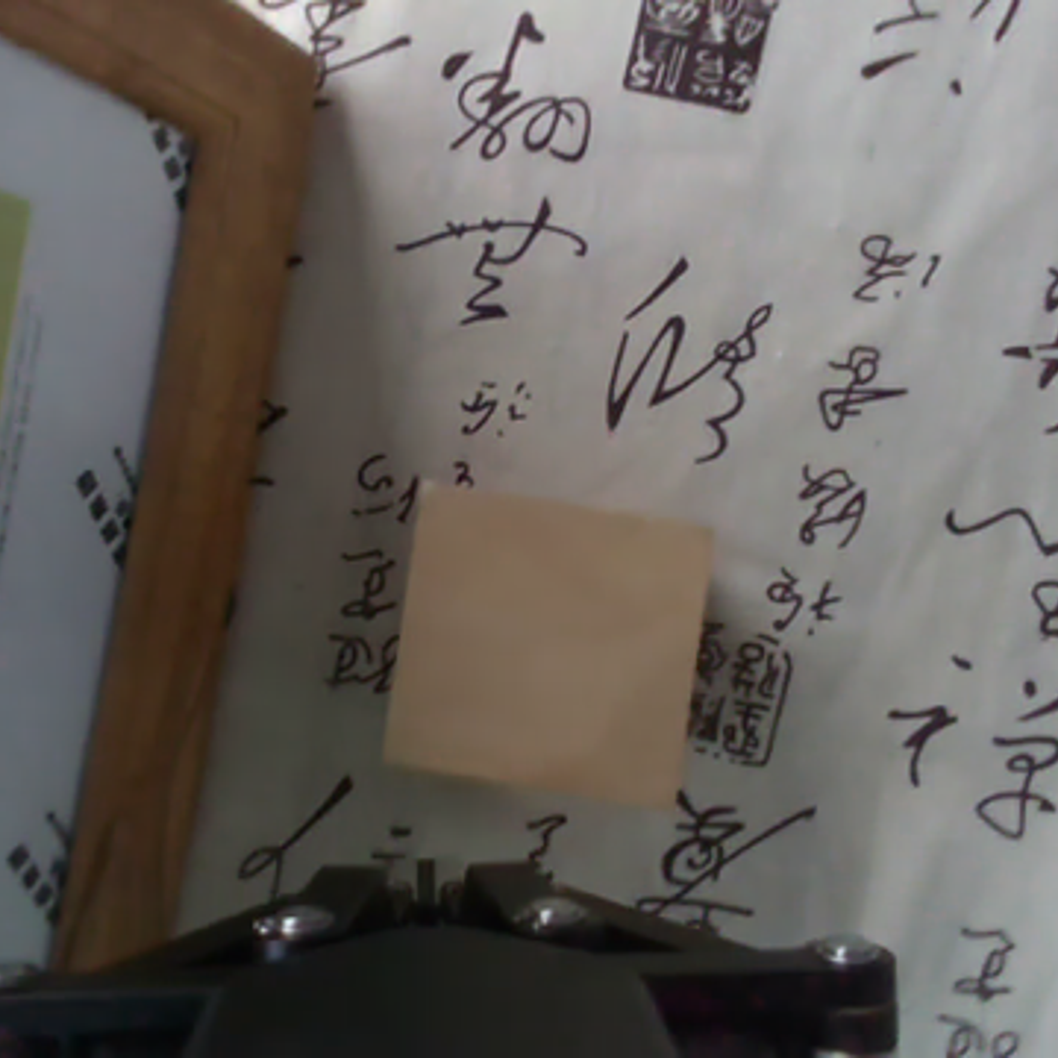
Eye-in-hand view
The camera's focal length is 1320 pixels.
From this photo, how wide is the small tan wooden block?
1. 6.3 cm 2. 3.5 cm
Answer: 1
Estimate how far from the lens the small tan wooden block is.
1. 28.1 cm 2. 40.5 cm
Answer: 1
